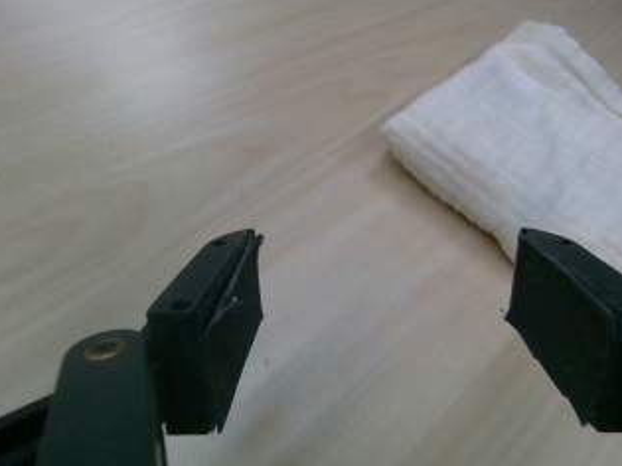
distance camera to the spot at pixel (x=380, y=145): 214 mm
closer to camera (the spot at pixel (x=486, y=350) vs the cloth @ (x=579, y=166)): the spot at pixel (x=486, y=350)
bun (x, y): bun not found
